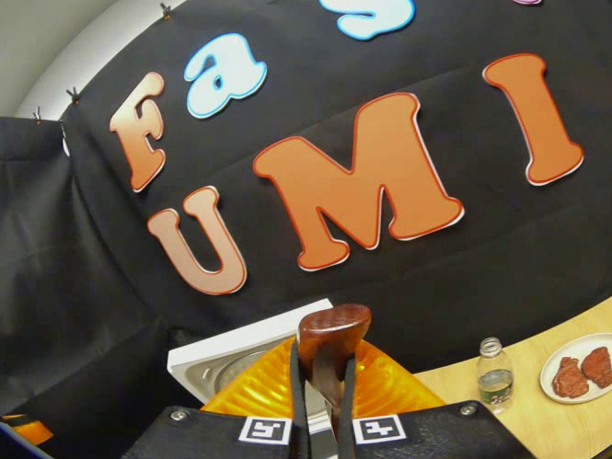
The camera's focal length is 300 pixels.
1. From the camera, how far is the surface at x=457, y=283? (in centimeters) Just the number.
55.6
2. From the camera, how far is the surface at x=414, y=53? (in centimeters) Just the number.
46.1
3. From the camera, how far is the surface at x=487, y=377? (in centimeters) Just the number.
32.8
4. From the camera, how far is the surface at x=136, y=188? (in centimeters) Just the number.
77.7
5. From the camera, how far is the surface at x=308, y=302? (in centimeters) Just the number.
68.8
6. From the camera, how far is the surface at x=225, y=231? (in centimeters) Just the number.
69.6
